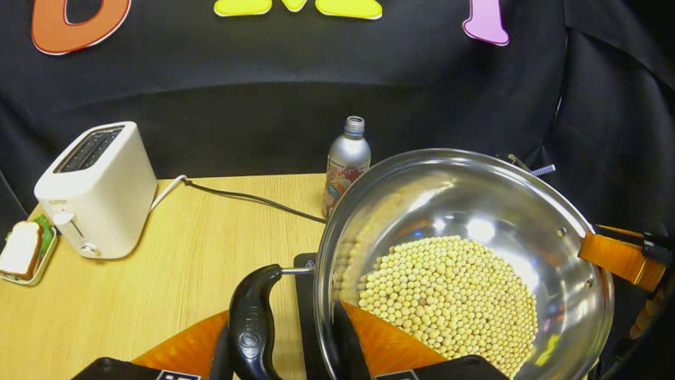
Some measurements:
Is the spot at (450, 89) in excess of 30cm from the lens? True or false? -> True
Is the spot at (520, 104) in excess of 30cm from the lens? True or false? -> True
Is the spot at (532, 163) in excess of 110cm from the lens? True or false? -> False
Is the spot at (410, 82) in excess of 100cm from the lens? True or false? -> False
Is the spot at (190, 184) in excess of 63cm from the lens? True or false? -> False
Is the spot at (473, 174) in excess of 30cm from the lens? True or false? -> False
